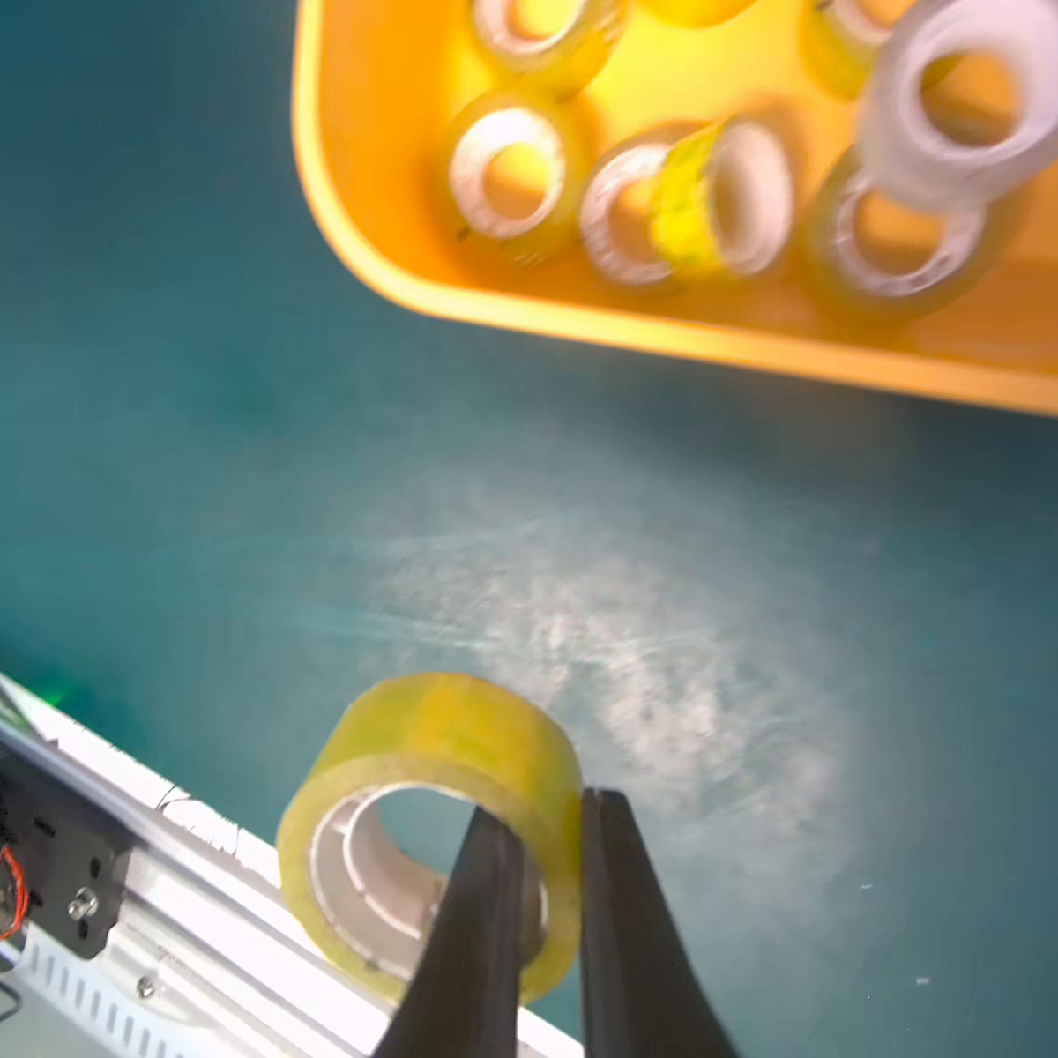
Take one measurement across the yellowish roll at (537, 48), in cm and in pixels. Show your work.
Real size ≈ 4.2 cm
Edges: (480, 48), (614, 48)
Size in pixels = 614 - 480 = 134 px
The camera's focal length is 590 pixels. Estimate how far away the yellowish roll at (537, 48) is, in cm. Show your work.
Distance from the camera = focal length · real size / size in pixels = 590 · 4.2 / 134 = 18.5 cm
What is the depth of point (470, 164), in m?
0.19
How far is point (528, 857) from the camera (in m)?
0.08
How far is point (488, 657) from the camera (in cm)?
22.5
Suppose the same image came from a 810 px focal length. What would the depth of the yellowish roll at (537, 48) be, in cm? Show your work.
Distance from the camera = focal length · real size / size in pixels = 810 · 4.2 / 134 = 25.4 cm
